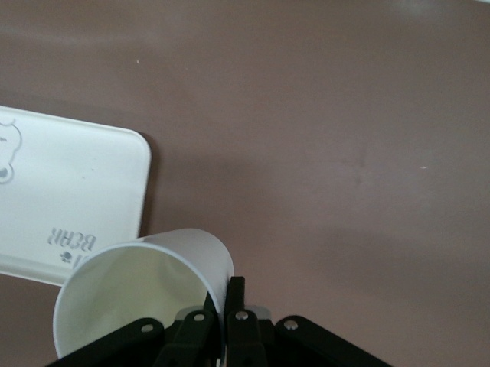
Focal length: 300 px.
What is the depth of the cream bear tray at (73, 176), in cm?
40.2
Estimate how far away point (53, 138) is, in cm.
39.0
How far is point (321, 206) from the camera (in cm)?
37.0
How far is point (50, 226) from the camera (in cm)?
39.6
